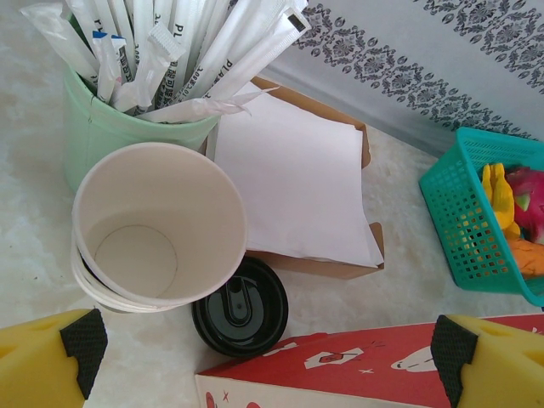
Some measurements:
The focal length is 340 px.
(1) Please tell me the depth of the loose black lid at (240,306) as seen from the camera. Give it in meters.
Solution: 0.32m
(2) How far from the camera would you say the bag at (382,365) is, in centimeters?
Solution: 17cm
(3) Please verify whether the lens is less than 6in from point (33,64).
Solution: No
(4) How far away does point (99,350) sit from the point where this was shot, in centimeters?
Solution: 9cm
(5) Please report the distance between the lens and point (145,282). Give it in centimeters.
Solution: 25cm
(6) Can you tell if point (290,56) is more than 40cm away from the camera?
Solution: Yes
